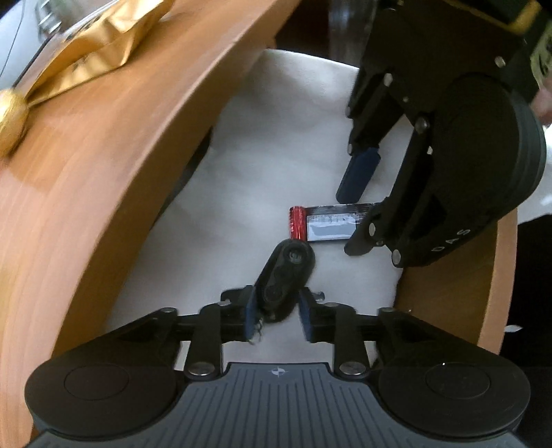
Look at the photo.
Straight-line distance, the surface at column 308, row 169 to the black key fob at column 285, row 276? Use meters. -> 0.095 m.
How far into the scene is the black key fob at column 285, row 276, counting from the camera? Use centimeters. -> 15.2 cm.
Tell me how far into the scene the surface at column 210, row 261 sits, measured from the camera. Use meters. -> 0.193 m.
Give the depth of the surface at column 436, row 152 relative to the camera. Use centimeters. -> 7.4 cm.
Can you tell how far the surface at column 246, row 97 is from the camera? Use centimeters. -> 18.6 cm.
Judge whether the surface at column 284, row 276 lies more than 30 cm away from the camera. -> No.
